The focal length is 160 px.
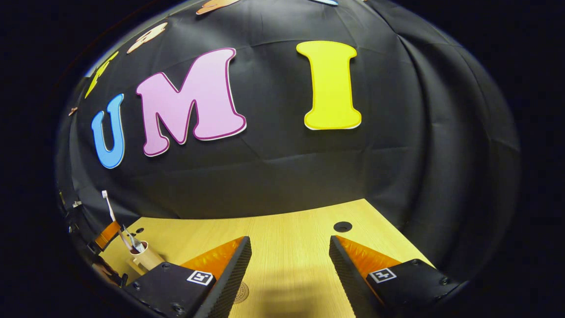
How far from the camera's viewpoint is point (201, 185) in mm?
454

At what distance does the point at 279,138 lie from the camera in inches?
16.21

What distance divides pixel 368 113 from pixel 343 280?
44.4cm

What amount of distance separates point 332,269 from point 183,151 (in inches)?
20.36

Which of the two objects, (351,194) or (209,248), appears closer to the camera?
(209,248)

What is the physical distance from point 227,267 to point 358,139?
1.450 feet

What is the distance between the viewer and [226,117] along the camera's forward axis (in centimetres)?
38.4

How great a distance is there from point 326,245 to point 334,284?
0.426ft

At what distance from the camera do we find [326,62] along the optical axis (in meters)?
0.341

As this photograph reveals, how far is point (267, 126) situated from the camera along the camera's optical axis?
40.0 cm

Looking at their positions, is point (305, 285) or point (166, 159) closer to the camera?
point (305, 285)

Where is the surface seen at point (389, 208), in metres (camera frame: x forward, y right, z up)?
(0.458, 0.394, -0.197)

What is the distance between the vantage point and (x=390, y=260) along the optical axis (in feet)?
0.229

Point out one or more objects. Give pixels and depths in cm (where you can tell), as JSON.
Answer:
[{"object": "wooden table", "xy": [292, 225], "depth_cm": 43.3}, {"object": "toothpaste tube", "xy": [136, 245]}, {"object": "round coaster", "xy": [241, 292]}, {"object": "toothbrush", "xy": [111, 214]}]

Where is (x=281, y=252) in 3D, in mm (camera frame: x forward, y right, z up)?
(317, -4, -253)

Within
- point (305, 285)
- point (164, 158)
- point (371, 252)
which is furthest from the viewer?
point (164, 158)

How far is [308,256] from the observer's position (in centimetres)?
29.1

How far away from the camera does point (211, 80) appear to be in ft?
1.136
